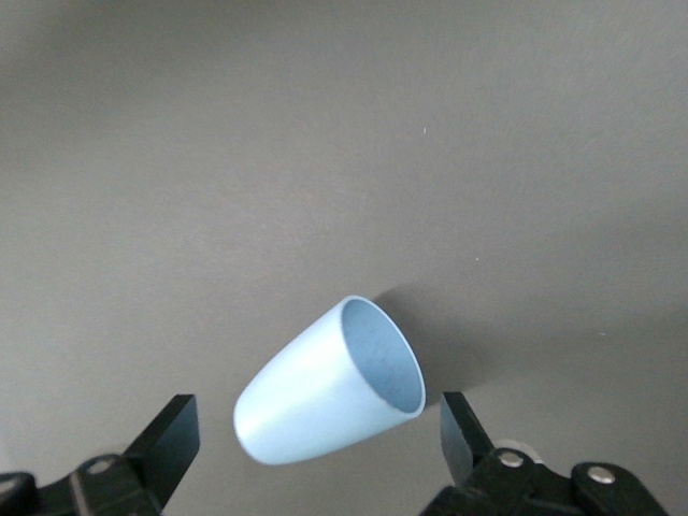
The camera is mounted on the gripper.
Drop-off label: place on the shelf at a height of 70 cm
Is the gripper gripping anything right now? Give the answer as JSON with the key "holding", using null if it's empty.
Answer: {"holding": null}
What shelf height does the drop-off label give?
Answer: 70 cm
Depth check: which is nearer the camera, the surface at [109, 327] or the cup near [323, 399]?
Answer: The cup near [323, 399].
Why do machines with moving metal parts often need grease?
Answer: Grease reduces friction and wear between the parts as they rub together.
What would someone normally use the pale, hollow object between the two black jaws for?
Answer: It is normally used for holding a drink.
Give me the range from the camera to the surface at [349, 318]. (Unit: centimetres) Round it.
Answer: 24 cm.
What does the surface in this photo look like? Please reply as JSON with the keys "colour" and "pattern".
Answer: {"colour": "grey", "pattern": "plain"}
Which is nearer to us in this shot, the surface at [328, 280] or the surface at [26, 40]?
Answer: The surface at [328, 280].
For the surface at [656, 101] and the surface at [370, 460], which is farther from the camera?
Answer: The surface at [370, 460].
